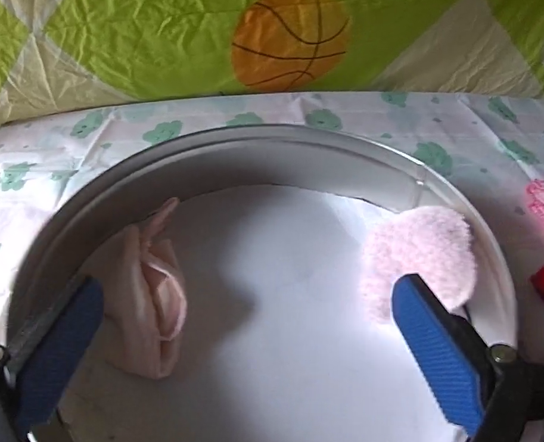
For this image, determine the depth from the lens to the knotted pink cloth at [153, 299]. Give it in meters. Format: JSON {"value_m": 0.203}
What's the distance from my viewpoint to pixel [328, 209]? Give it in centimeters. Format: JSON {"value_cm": 28.8}
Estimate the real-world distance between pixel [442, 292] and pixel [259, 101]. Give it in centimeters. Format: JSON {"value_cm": 34.1}
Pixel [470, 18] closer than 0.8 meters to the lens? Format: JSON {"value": true}
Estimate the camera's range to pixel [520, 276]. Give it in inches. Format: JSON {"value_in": 9.3}
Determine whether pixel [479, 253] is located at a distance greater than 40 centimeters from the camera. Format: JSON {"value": false}
